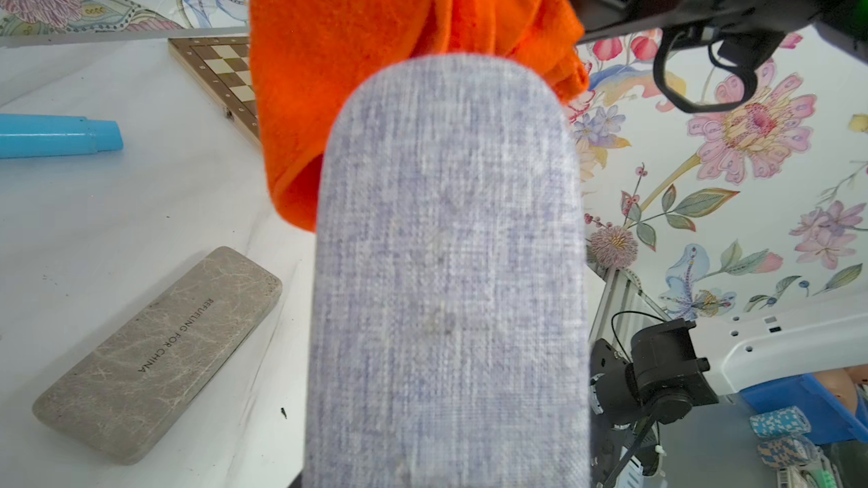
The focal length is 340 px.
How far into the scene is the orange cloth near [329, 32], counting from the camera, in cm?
Close to 11.6 cm.
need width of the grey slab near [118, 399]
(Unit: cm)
7.0 cm, roughly.
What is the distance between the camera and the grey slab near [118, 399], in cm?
22.6 cm or so.
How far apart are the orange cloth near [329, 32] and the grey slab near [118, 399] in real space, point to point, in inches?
Estimated: 10.1 in.
